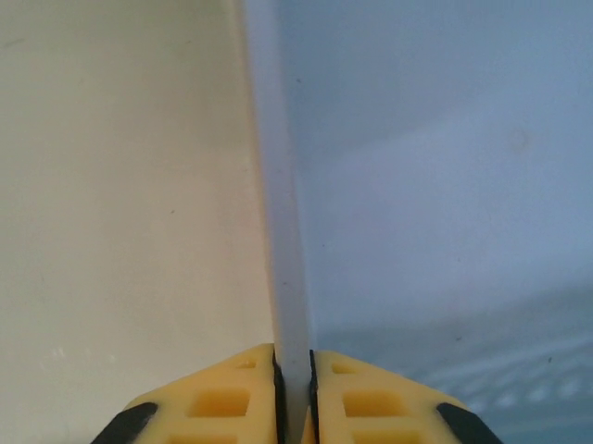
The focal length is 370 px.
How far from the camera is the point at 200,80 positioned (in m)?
0.143

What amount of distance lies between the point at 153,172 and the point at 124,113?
0.083 feet

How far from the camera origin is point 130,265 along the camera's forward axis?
15.3cm

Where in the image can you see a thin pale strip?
[279, 204]

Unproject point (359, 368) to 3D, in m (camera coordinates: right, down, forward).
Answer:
(0.013, 0.030, 0.077)

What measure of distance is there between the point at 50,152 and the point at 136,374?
10.0cm

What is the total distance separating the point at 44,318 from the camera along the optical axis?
15.4 centimetres

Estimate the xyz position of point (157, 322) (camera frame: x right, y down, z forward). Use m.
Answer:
(-0.060, 0.042, 0.156)

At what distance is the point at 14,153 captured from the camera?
144 millimetres

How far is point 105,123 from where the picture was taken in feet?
0.473

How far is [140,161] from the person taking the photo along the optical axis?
147 mm

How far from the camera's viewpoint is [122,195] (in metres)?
0.148

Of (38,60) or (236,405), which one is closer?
(236,405)

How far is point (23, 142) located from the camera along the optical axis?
144mm

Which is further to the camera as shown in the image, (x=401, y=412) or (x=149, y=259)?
(x=149, y=259)

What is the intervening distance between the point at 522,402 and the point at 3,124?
0.814 ft

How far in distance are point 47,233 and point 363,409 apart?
14.3cm
